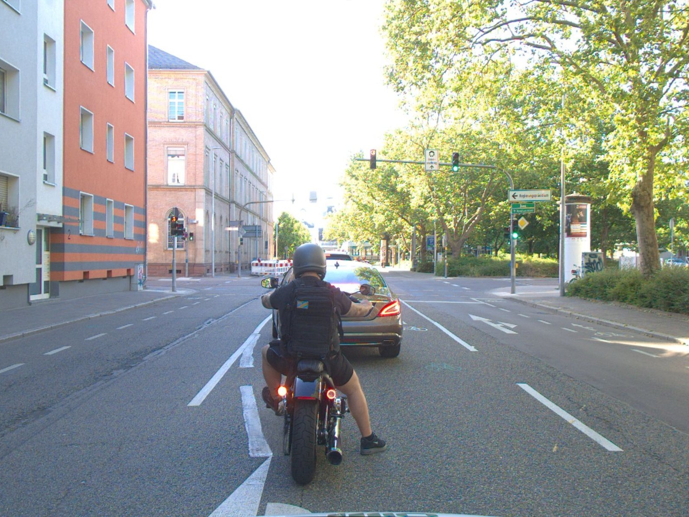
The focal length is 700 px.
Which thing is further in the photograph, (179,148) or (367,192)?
(367,192)

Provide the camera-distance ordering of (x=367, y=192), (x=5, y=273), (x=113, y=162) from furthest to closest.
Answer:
(x=367, y=192) → (x=113, y=162) → (x=5, y=273)

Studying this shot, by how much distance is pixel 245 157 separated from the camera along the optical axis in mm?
69677

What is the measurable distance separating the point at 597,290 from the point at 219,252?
36465 millimetres

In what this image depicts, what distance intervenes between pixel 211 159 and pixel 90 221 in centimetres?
2750

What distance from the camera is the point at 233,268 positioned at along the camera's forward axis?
60508 mm

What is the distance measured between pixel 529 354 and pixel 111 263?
19.2 metres

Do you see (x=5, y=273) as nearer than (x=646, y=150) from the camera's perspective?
Yes

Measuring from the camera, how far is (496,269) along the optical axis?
5269cm

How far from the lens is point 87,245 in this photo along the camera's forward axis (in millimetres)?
23803

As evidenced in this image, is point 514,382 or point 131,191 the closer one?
point 514,382

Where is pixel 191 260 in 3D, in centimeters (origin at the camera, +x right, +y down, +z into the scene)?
(-1057, 15, 4818)

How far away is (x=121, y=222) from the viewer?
27615 mm

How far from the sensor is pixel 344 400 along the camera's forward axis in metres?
4.65

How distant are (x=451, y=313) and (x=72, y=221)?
37.9 ft

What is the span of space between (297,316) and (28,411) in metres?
3.87

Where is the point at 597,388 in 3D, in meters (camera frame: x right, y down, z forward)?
(3.06, 1.51, 8.43)

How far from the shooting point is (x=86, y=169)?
23672mm

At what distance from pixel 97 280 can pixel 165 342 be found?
1374 centimetres

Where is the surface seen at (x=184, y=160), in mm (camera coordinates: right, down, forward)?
(-11147, -6476, 48357)

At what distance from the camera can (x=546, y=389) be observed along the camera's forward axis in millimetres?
8248

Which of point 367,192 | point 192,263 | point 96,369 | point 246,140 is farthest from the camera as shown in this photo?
point 367,192

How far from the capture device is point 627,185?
940 inches
